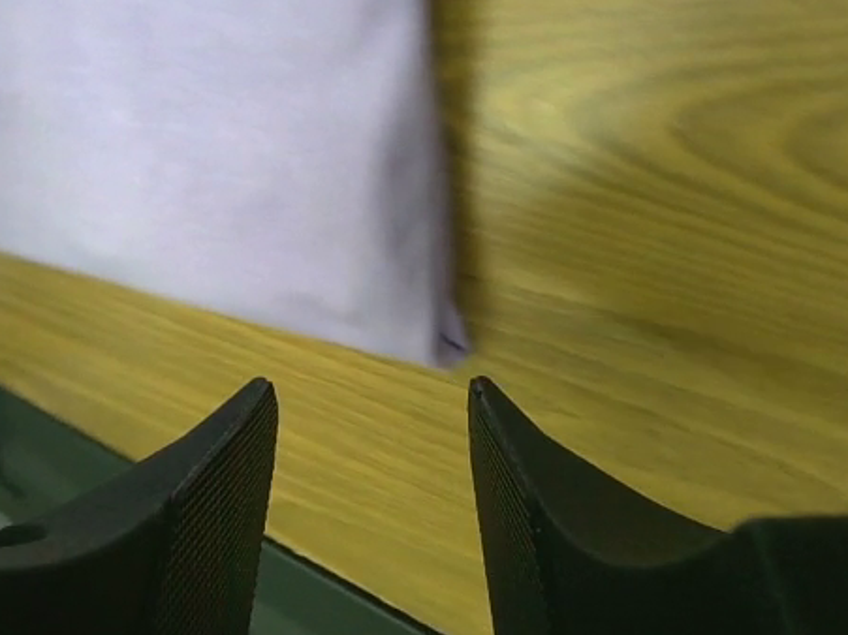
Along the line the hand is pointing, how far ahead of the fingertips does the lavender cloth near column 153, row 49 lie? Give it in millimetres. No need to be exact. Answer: 107 mm
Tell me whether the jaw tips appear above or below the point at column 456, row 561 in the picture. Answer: above
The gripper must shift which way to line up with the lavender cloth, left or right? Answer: left
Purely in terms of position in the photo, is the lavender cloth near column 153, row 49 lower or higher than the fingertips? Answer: higher
